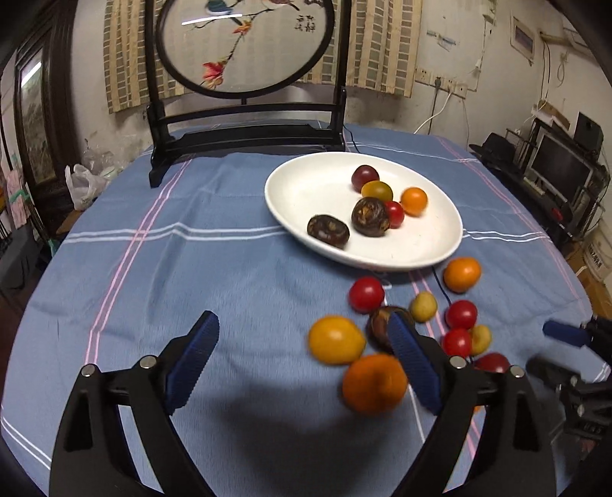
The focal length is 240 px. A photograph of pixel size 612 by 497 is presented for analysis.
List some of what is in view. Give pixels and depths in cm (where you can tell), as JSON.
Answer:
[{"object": "small orange", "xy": [414, 201], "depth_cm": 27.6}, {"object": "thin black cable", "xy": [439, 283]}, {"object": "white plate", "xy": [302, 187], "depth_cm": 31.9}, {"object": "black framed round embroidered screen", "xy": [245, 46]}, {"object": "monitor", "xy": [559, 168]}, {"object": "red tomato", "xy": [395, 214], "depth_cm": 25.6}]

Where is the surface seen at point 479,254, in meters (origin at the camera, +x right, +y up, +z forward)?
(0.237, -0.004, 0.251)

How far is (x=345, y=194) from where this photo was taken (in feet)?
1.048

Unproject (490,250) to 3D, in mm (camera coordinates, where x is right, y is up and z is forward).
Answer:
(269, 2, 257)

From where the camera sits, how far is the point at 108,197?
30.8 centimetres

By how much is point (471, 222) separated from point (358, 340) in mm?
293

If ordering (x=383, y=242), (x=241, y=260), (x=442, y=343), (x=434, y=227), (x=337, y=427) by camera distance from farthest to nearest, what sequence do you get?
(x=434, y=227) → (x=383, y=242) → (x=241, y=260) → (x=442, y=343) → (x=337, y=427)

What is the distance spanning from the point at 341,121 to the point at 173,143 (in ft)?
1.056

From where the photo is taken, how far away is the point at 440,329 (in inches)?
7.23

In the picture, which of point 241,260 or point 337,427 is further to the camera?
point 241,260

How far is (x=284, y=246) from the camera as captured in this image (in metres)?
0.247

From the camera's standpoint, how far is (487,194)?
37.7 cm

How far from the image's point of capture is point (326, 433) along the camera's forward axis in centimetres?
12.4

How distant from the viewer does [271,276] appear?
0.219 metres

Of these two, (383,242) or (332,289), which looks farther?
(383,242)

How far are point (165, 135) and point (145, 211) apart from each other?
184 mm

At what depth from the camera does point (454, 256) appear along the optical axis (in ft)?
0.816

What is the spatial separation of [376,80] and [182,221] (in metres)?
0.907
